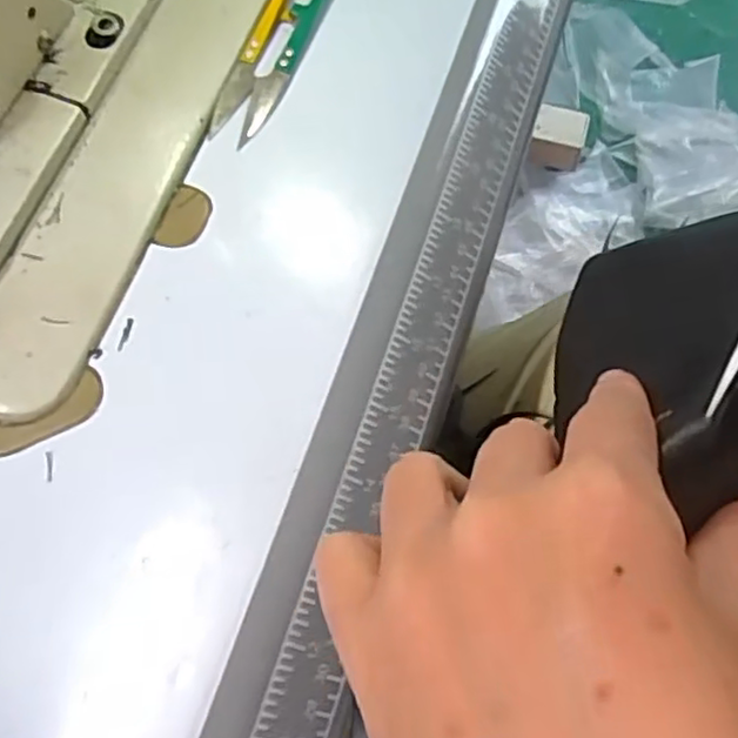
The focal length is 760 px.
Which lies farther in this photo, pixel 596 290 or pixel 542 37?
pixel 542 37

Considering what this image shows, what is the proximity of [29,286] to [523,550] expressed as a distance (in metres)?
0.197

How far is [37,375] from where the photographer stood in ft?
0.827

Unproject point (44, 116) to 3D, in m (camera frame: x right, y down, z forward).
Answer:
(-0.117, -0.092, 0.268)

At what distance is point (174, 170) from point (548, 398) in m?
0.214

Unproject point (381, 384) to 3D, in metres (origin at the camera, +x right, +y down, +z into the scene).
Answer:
(0.004, 0.004, 0.255)

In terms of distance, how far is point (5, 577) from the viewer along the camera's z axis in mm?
237

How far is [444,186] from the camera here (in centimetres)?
27.7

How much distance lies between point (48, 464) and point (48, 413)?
0.017 meters

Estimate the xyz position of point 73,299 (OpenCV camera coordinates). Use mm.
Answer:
(-100, -25, 259)

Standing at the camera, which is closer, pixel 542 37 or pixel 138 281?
pixel 138 281

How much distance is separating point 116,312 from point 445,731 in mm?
179

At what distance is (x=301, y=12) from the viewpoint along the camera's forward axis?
29.5 cm

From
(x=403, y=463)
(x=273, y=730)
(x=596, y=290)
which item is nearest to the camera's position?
(x=403, y=463)

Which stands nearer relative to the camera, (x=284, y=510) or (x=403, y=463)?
(x=403, y=463)

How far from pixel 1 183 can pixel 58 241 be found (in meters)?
0.027

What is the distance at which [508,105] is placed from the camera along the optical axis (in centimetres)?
29.7

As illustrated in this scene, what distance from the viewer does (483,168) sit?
0.943ft

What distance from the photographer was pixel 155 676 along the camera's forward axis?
0.224 m

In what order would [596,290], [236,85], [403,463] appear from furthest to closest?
[236,85], [596,290], [403,463]

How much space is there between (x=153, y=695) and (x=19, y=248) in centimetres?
15.0

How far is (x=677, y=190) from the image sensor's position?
109.1 centimetres

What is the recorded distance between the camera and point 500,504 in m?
0.144
